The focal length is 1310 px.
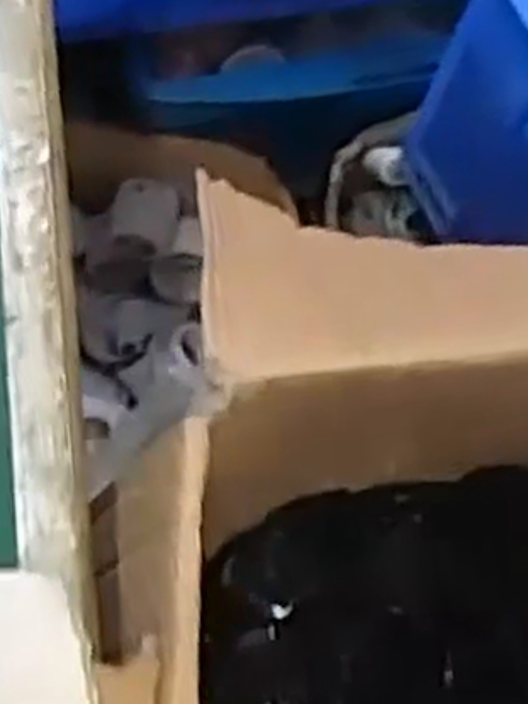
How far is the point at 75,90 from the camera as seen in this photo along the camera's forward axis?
92.4 centimetres

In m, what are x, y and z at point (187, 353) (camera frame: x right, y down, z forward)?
(-0.061, 0.001, 1.046)

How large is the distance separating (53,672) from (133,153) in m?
0.685

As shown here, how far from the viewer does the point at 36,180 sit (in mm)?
436

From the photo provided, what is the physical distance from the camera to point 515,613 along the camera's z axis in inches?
24.04

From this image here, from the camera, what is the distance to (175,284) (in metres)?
1.075

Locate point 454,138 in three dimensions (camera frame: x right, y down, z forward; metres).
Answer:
(0.120, -0.137, 0.842)

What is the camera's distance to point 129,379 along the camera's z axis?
1.058 m

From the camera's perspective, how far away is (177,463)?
0.421 metres

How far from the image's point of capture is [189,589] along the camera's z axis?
1.298ft

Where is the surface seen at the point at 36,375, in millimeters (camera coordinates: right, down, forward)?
(-72, 8, 408)

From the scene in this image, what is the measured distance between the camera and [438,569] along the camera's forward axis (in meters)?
0.619

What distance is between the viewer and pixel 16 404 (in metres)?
0.406

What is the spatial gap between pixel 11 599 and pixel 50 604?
11 mm

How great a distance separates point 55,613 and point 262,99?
0.618m
